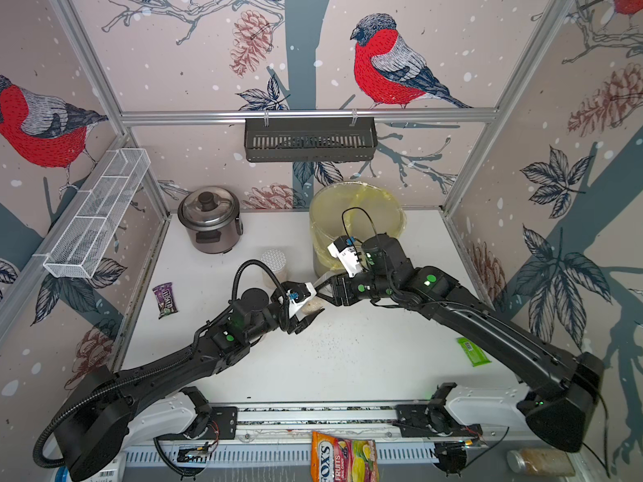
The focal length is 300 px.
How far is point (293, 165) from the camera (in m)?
1.130
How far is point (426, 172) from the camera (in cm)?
115.4
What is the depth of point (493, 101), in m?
0.931
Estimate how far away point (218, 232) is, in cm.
98.5
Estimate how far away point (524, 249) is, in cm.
81.9
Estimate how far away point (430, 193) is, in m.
1.223
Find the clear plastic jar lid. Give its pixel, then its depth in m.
(387, 335), 0.899 m
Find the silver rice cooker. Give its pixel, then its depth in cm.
(210, 215), 98.2 cm
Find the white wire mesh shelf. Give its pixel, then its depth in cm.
(127, 164), 95.1 cm
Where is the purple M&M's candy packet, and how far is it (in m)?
(164, 293), 0.977 m
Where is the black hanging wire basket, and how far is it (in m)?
(267, 140), 0.956 m
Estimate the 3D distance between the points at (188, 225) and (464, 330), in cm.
81.1
